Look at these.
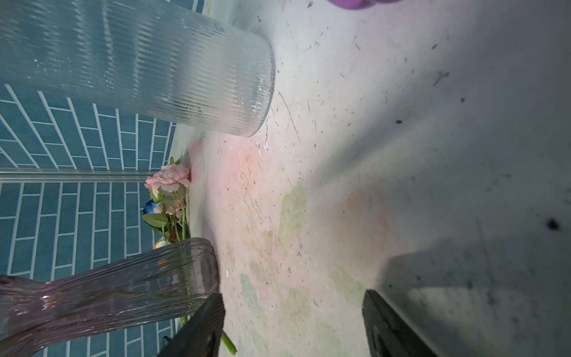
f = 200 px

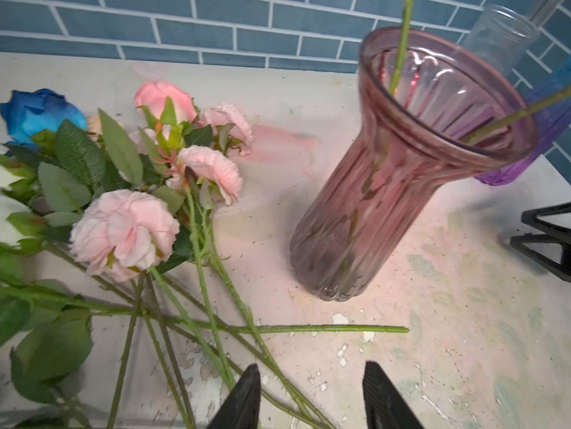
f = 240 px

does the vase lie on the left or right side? right
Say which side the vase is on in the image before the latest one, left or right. left
